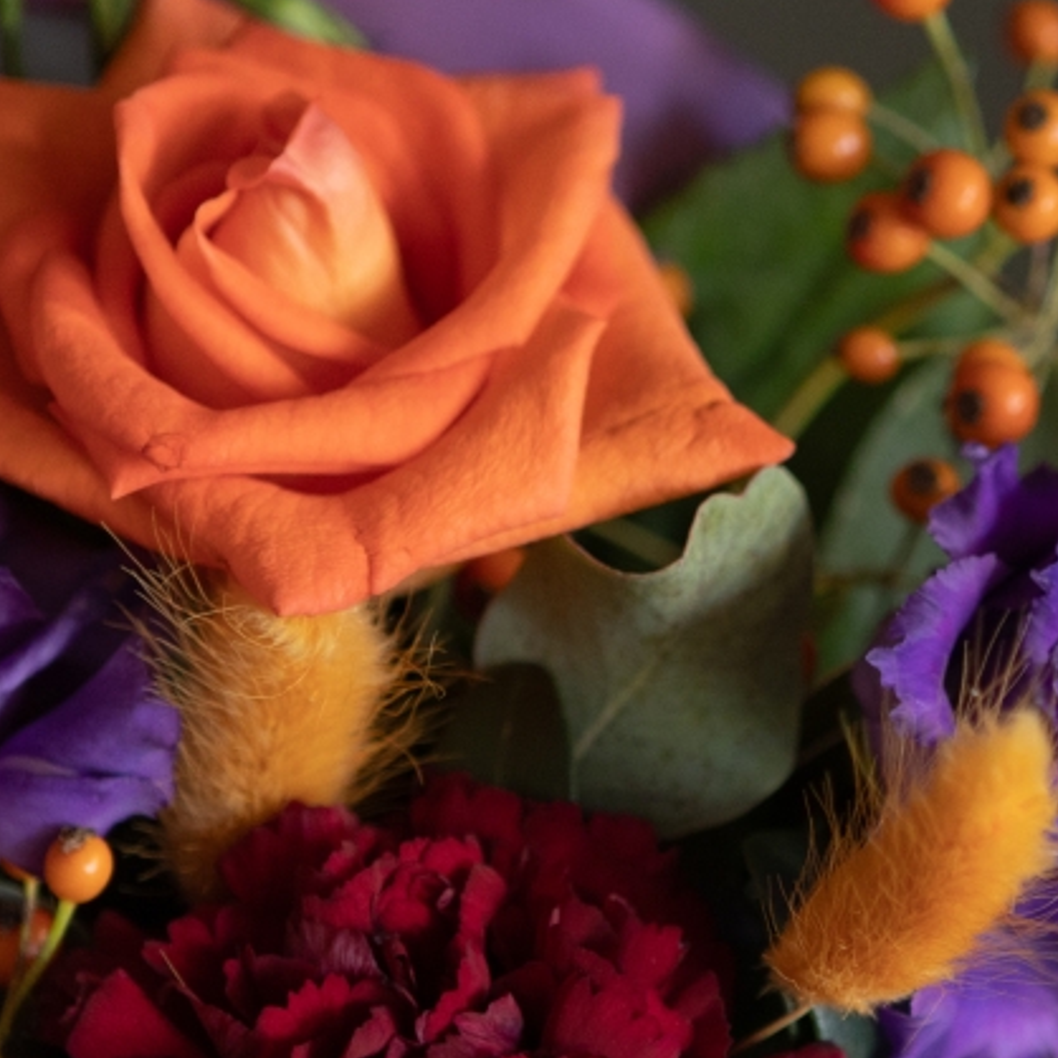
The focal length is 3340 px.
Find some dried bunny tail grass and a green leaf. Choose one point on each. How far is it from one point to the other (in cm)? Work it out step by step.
Dried bunny tail grass: at (272, 712), depth ≈ 29.6 cm
Green leaf: at (674, 659), depth ≈ 31.3 cm
Difference across the image ≈ 3.5 cm
Depth difference = 31.3 - 29.6 = 1.7 cm
Total distance = sqrt(difference across the image^2 + depth difference^2) = sqrt(3.5^2 + 1.7^2) = 3.9 cm
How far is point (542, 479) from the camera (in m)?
0.295
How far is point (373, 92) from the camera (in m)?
0.322
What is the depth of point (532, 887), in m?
0.296
